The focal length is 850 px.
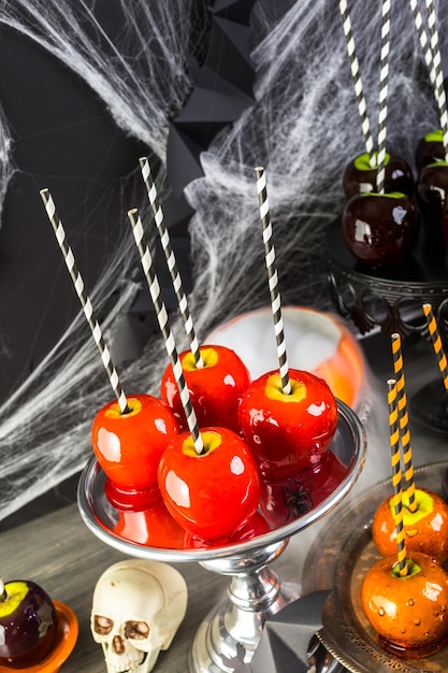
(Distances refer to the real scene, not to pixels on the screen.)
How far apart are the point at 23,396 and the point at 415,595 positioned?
540 mm

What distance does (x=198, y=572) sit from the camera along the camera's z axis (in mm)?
1042

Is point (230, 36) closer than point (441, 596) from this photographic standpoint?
No

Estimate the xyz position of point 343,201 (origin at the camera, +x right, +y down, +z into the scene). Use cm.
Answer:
(18, -20, 126)

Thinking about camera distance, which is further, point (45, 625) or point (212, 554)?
point (45, 625)

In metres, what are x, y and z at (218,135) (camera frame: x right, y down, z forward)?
(-0.01, -0.26, 1.11)

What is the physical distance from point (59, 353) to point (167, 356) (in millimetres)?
155

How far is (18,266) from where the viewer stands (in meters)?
1.01

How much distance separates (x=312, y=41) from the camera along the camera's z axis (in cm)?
114

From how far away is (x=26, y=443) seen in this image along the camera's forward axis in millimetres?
1098

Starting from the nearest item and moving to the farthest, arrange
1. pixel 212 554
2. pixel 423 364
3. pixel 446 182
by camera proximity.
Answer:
pixel 212 554
pixel 446 182
pixel 423 364

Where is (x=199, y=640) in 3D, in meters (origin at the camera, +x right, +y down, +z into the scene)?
(-0.03, 0.33, 0.93)

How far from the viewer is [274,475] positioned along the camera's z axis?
2.64 feet

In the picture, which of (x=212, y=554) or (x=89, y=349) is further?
(x=89, y=349)

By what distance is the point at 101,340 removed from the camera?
746mm

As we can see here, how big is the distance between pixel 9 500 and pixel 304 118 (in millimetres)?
653

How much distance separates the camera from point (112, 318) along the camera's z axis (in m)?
1.11

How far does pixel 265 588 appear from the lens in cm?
88

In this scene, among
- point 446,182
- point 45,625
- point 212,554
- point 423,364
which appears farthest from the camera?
point 423,364

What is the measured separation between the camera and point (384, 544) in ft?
2.95

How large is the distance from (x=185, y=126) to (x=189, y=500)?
53 cm

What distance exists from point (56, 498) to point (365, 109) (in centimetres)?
67

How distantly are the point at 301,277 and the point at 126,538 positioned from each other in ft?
1.98
